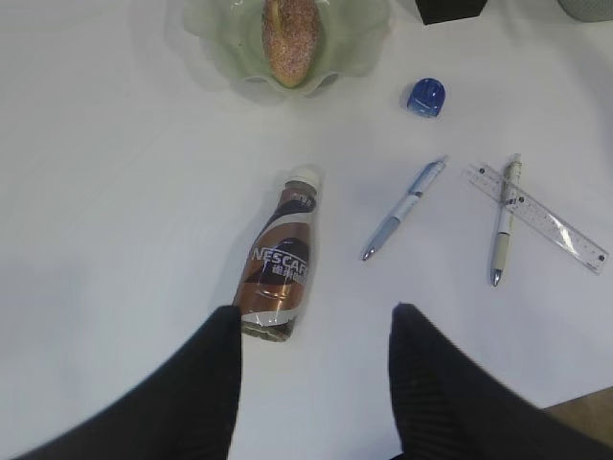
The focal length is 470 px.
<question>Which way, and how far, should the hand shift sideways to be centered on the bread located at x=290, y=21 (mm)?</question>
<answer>22 mm to the left.</answer>
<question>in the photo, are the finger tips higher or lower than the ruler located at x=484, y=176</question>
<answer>Lower.</answer>
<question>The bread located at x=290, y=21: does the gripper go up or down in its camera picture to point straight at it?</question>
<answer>Up.</answer>
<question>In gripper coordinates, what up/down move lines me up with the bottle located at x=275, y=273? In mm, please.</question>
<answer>119 mm down.</answer>
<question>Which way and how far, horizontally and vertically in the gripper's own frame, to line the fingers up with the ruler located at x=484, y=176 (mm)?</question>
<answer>183 mm to the right, then 70 mm down.</answer>
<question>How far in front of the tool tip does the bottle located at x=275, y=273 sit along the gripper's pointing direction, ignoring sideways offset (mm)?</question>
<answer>257 mm.</answer>
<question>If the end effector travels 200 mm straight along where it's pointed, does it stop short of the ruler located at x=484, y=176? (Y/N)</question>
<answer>Y.</answer>
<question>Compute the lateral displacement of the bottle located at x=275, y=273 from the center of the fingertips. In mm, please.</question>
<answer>32 mm to the left.</answer>
